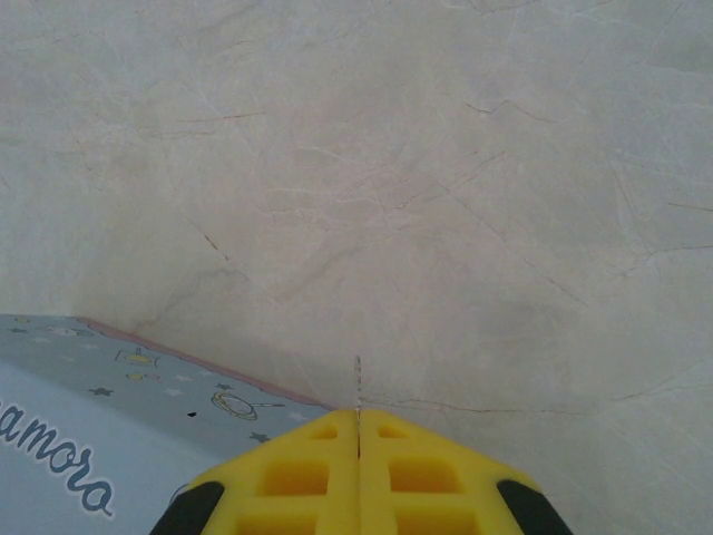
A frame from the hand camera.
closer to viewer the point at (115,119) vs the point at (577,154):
the point at (577,154)
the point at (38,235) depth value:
232 mm
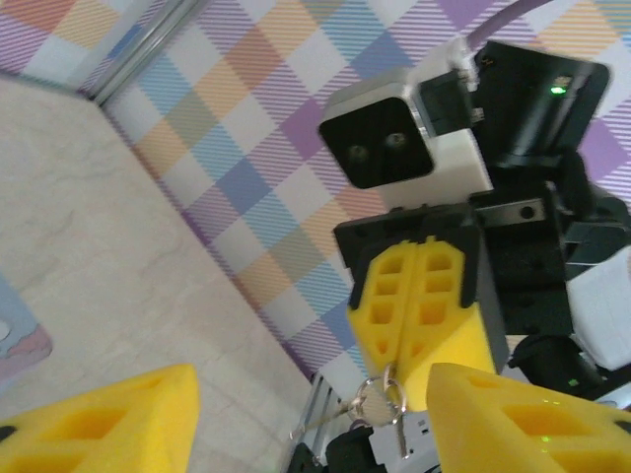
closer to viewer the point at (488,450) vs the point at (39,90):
the point at (488,450)
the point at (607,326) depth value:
332 mm
